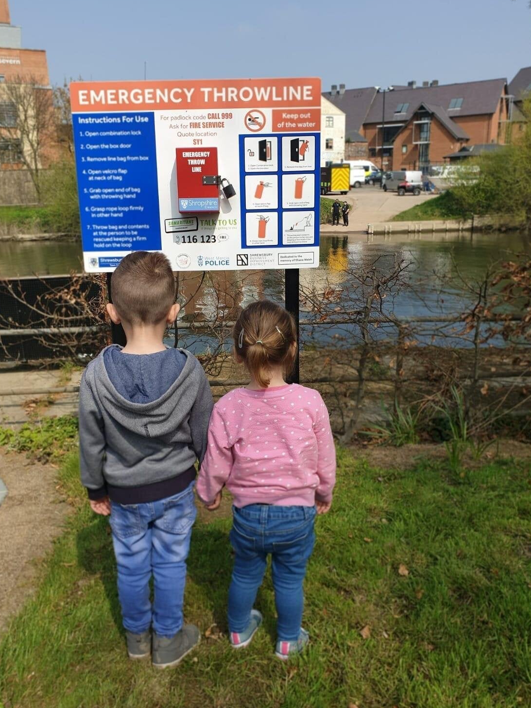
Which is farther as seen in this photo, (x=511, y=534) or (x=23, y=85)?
(x=23, y=85)

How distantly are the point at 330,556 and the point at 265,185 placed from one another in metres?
2.22

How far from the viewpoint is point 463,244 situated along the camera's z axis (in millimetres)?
8809

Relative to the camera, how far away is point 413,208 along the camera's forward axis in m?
9.87

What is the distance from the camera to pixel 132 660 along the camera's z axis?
2.45 meters

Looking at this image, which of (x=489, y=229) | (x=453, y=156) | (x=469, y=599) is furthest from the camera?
(x=453, y=156)

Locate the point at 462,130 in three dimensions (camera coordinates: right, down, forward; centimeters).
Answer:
(2609, -2965, 7817)

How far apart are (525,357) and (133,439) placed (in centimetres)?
400

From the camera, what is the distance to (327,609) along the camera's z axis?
8.93 ft

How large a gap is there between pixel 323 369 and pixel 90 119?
9.10 feet

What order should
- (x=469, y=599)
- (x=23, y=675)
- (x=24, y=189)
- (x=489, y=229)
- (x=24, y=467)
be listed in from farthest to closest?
(x=24, y=189) > (x=489, y=229) > (x=24, y=467) > (x=469, y=599) > (x=23, y=675)

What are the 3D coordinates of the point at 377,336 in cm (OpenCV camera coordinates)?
(93, -14, 488)

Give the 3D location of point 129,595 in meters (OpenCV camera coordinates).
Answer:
(-0.55, 0.99, 2.38)

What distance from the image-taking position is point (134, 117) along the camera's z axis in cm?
355

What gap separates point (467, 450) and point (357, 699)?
9.11 feet

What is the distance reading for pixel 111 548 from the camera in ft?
10.6

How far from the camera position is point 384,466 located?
14.4ft

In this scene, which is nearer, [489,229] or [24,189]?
[489,229]

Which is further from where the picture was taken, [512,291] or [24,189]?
[24,189]

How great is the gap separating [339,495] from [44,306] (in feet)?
14.0

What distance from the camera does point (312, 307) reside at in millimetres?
4889

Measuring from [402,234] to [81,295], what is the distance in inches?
137

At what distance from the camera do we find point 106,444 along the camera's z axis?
2328 mm
